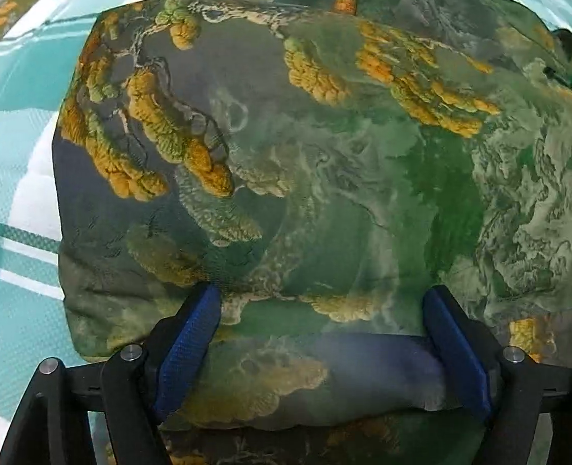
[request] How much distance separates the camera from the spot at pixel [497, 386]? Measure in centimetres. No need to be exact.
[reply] Relative to the camera, the spot at pixel [497, 386] sits at a depth of 6 cm.
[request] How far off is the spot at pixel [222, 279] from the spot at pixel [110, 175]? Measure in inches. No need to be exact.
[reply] The distance of the spot at pixel [110, 175] from the spot at pixel [222, 279] is about 2 in.
